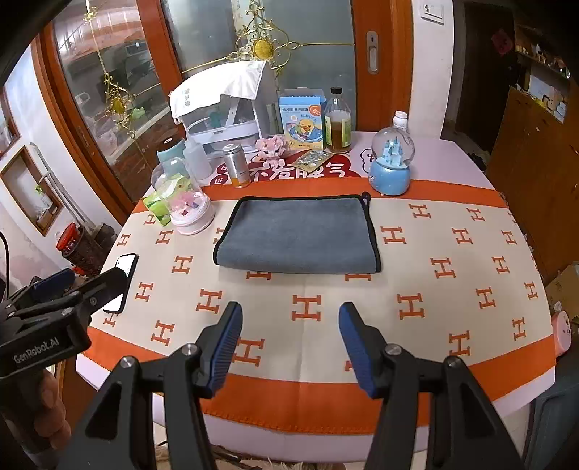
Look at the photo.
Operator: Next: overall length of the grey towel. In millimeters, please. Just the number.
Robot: 300
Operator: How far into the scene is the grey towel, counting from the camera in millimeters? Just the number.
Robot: 422
